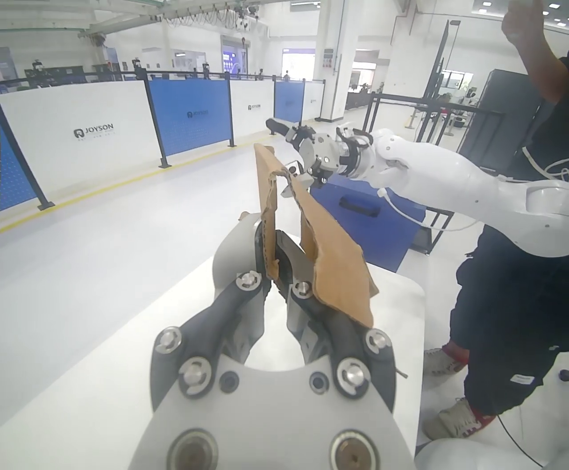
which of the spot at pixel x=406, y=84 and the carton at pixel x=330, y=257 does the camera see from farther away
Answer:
the spot at pixel x=406, y=84
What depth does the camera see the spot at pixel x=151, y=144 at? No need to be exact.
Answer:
2.8 m
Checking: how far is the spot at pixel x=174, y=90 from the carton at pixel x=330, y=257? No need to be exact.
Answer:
3.6 m
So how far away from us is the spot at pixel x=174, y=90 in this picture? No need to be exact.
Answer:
2.8 m
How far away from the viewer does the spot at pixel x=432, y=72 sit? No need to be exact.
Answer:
2.4 m
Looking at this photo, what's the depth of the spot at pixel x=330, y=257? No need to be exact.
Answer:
0.1 m
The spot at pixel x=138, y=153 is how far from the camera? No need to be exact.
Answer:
2.7 m
